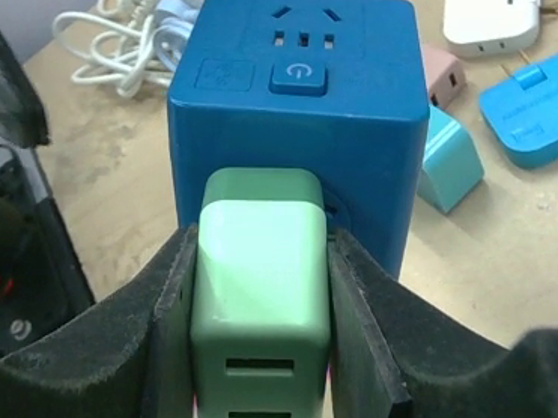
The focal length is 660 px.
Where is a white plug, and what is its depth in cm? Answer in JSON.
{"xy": [492, 9], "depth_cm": 40.2}
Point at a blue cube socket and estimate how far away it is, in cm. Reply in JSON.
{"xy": [298, 95], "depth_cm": 14.4}
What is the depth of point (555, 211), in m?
0.33
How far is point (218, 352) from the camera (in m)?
0.11
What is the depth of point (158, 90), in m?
0.55
